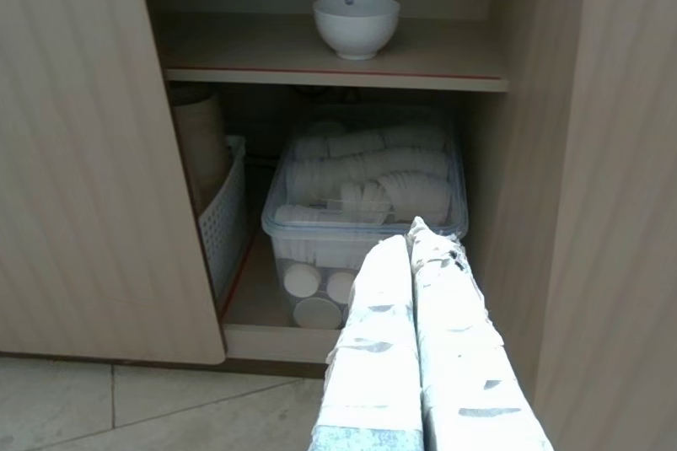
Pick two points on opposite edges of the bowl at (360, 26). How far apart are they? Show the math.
Actual span ≈ 10.4 cm
Edge pixels: (317, 26), (395, 26)
Apparent span = 395 − 317 = 78 px
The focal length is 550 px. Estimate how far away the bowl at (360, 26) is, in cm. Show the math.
Distance from the camera = focal length × actual span / apparent span = 550 × 10.4 / 78 = 73.3 cm
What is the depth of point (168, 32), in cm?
83.0
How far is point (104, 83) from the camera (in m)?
0.613
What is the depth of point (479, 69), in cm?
71.7
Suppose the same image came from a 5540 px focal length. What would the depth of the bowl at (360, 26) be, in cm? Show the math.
Distance from the camera = focal length × actual span / apparent span = 5540 × 10.4 / 78 = 738.7 cm
